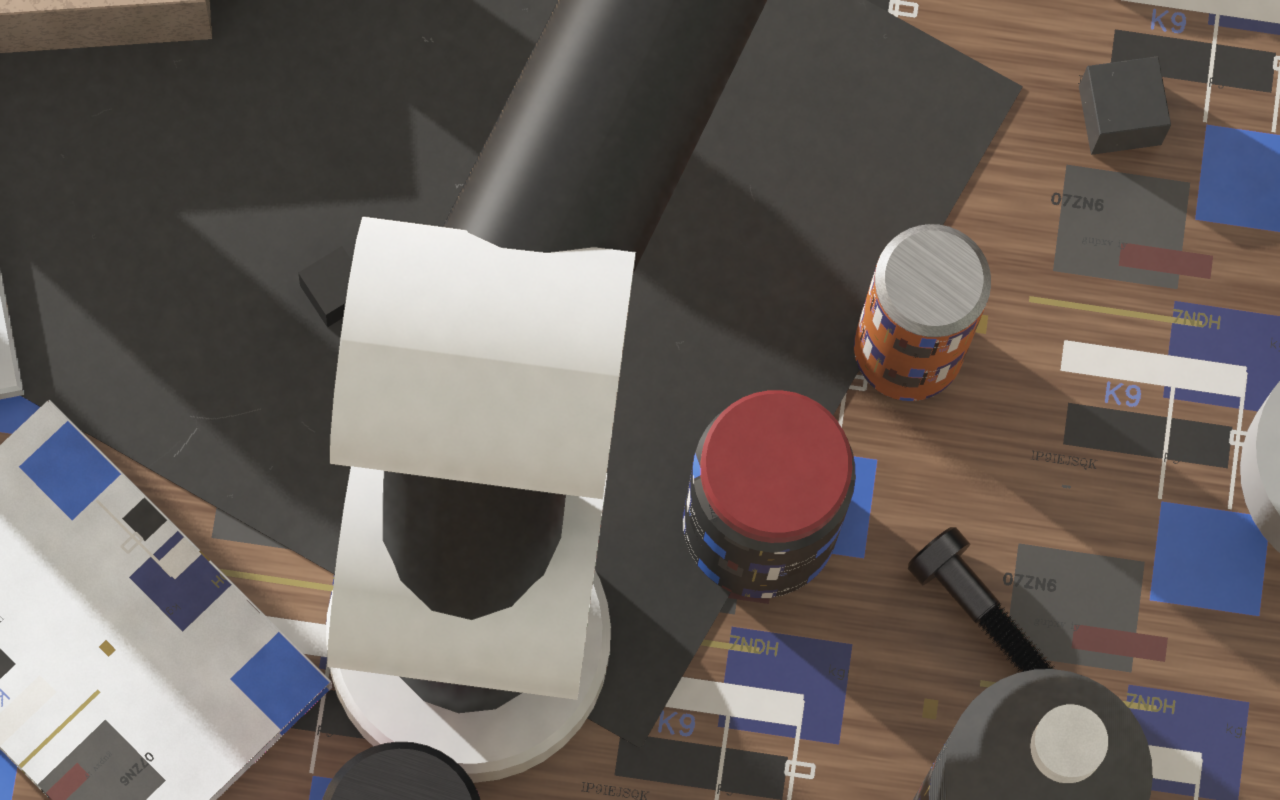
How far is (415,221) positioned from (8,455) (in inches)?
8.91

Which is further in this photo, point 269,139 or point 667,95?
point 269,139

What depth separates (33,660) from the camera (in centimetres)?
227.1

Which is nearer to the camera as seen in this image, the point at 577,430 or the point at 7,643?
the point at 577,430

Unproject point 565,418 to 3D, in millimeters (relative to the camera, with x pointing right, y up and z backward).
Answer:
(-29, -7, -1900)

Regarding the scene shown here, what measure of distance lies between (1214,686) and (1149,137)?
10.54 inches

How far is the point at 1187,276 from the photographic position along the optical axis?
7.718ft

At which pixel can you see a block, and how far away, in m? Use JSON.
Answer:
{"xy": [1124, 105], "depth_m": 2.335}

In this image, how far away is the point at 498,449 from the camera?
1911 millimetres

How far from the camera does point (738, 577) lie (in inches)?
89.14

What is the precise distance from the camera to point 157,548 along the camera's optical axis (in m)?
2.285

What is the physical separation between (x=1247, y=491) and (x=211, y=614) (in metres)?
0.495

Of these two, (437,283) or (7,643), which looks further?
(7,643)

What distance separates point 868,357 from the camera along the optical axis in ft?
7.529

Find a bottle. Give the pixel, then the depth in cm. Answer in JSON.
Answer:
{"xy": [1043, 744], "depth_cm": 198.1}

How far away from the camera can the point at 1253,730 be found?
230.2cm

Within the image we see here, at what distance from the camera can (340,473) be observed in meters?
2.314

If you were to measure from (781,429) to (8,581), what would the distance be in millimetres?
378

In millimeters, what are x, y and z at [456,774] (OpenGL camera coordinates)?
(-82, -167, -2173)
